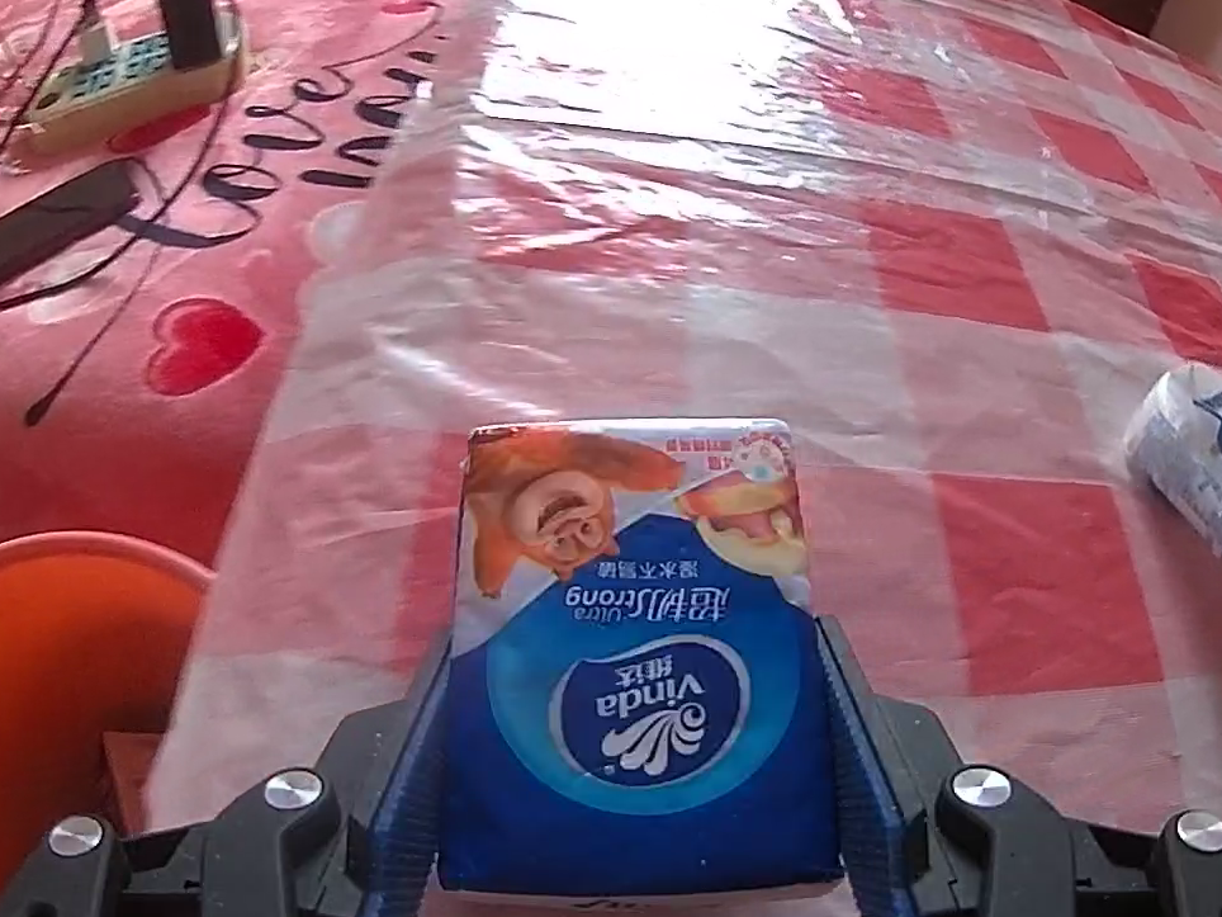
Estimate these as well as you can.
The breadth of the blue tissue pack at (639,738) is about 5.0 centimeters.
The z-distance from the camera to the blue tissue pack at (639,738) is 9.5 centimeters.
